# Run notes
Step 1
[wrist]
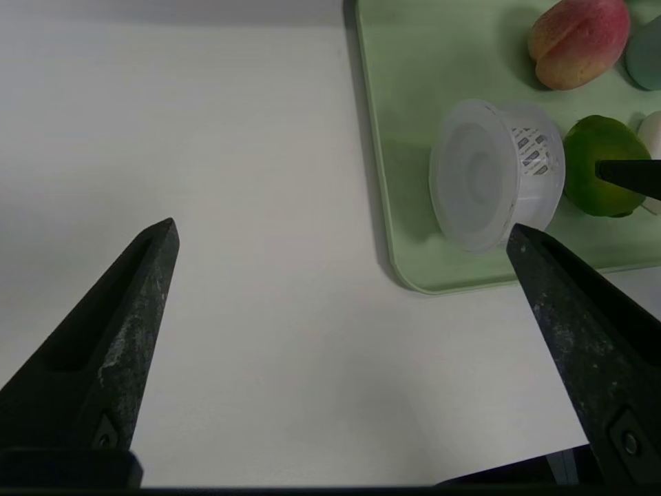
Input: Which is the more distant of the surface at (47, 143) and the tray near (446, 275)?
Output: The tray near (446, 275)
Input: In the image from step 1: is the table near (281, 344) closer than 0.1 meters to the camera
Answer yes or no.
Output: No
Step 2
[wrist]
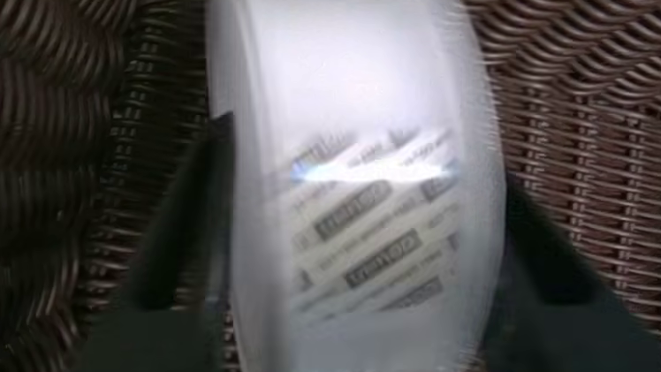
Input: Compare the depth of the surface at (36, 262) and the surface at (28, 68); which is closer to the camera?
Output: The surface at (28, 68)
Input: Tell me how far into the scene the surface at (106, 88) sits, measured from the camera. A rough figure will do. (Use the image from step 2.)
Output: 0.17 meters
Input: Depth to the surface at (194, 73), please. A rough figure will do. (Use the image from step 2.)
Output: 0.19 meters
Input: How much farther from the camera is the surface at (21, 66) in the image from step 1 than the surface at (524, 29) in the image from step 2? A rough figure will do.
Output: 0.10 meters
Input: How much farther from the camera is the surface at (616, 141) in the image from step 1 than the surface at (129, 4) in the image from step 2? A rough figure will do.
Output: 0.18 meters
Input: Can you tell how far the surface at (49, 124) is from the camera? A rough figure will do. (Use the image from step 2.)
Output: 0.14 meters
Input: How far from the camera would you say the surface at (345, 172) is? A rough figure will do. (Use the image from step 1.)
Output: 0.35 meters
